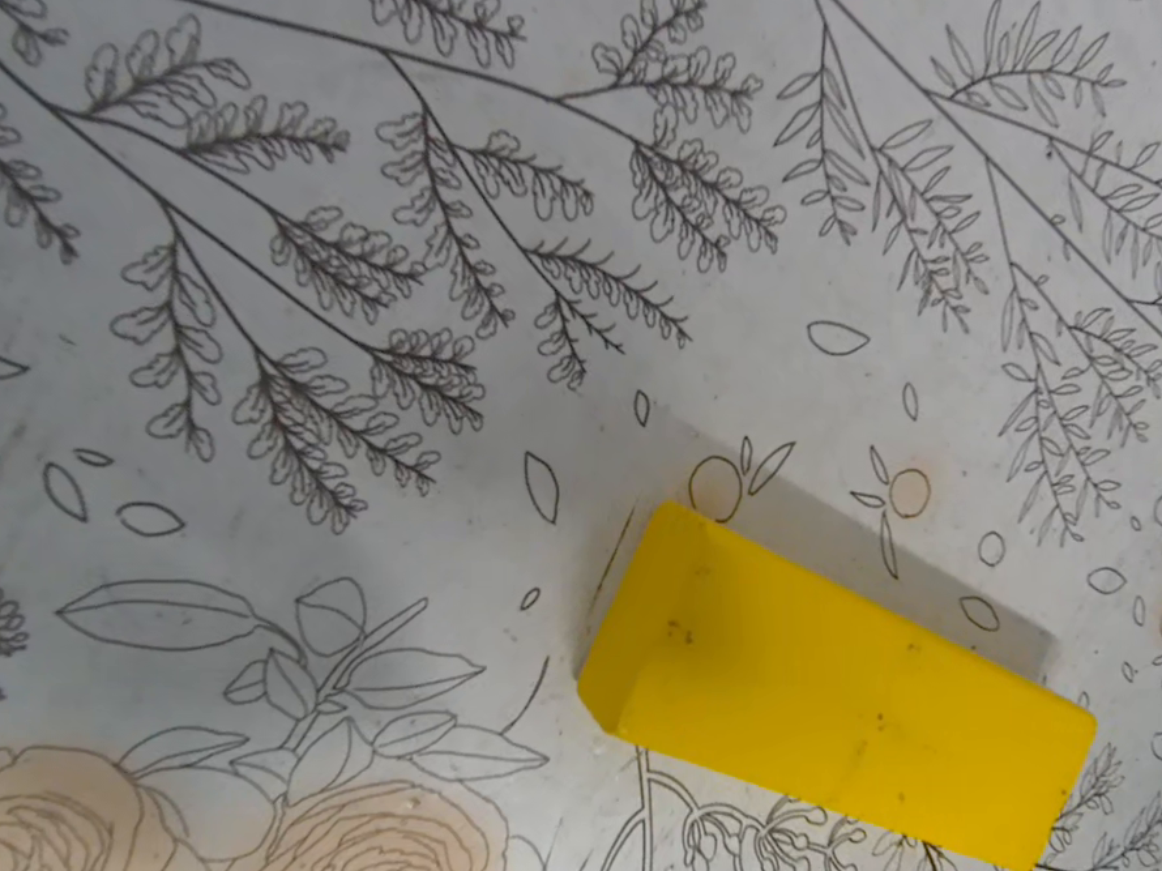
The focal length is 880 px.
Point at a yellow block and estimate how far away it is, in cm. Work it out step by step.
Location: (751, 673)
Endpoints: (795, 796), (881, 609)
Size in the image = sqrt((881 - 795)**2 + (796 - 609)**2) = 206 px
Real size ~ 2.9 cm
Depth = focal length * real size / size in the image = 880 * 2.9 / 206 = 12.4 cm
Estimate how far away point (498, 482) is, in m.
0.117
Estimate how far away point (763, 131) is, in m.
0.123
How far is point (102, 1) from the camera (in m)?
0.090
